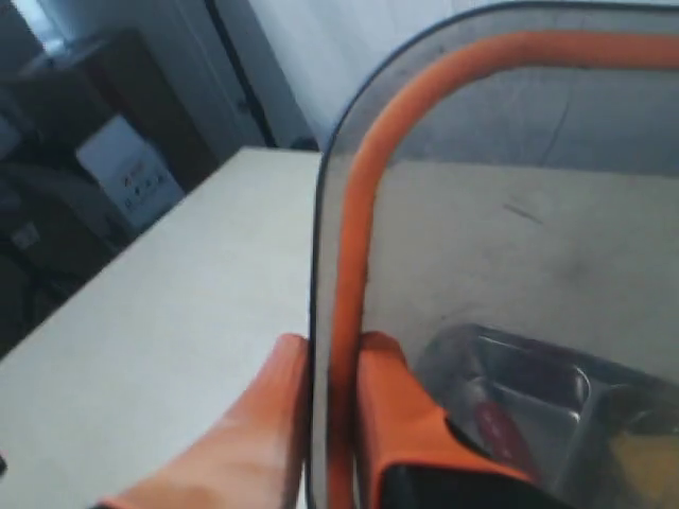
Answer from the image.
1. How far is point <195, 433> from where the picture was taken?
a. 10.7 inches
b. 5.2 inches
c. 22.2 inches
c
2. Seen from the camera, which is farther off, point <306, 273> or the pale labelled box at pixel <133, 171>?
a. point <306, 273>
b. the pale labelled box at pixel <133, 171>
b
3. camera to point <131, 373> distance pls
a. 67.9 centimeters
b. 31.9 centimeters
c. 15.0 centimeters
a
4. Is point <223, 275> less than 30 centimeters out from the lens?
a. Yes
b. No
b
